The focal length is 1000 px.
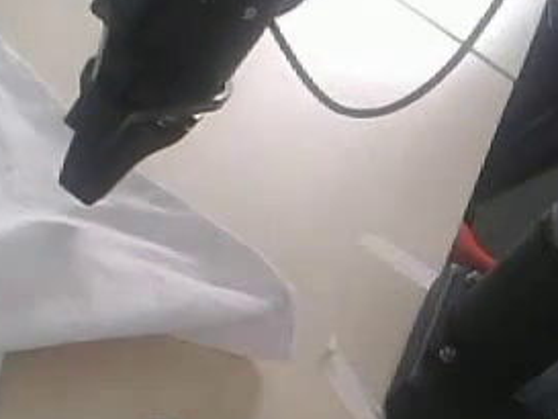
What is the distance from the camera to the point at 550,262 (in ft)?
1.630

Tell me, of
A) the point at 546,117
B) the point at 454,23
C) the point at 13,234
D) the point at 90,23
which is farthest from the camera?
the point at 546,117

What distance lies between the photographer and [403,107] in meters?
0.735

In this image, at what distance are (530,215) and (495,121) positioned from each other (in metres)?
0.563

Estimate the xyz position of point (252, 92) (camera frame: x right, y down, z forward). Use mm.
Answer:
(-18, -76, 662)

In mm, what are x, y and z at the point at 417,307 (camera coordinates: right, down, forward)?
(82, 58, 597)

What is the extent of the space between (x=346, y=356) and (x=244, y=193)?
11.7cm

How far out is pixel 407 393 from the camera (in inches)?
20.74

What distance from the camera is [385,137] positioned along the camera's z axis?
69.9 centimetres

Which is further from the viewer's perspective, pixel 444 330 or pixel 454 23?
pixel 454 23

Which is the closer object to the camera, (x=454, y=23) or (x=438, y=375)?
(x=438, y=375)

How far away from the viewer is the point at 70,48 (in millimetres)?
607

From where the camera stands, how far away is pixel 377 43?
2.558ft

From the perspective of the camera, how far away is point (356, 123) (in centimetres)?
69.3

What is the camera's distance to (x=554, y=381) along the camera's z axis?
524 mm

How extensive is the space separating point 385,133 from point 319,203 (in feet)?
0.355

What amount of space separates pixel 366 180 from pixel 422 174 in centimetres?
5.1

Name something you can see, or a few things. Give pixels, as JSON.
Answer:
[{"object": "cable", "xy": [440, 72]}]
